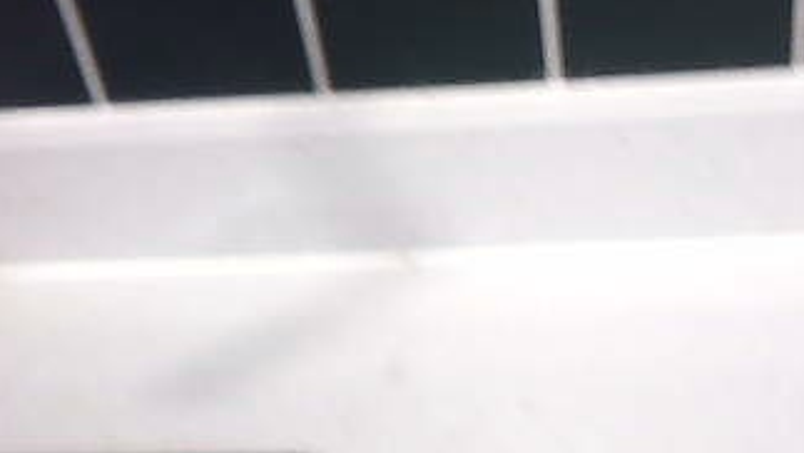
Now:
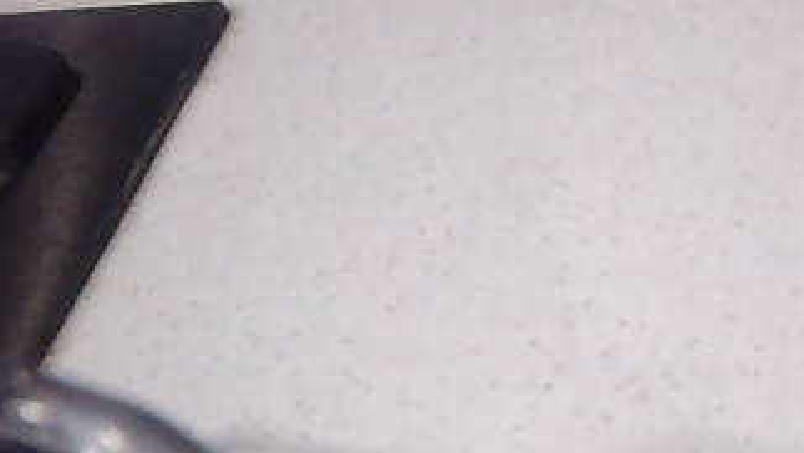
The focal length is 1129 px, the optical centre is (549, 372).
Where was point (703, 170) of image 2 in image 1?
out of view
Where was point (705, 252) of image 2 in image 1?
out of view
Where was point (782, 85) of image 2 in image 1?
out of view
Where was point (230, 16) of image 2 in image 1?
out of view
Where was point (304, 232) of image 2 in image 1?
out of view
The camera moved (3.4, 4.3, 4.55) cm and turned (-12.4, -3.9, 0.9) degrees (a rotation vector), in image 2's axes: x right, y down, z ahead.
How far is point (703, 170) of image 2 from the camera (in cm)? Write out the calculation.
Match in image 1: out of view, so can't triangulate
Depth by eye ≈ 20.4 cm
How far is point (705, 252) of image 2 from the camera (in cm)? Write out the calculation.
Match in image 1: out of view, so can't triangulate
Depth by eye ≈ 18.9 cm
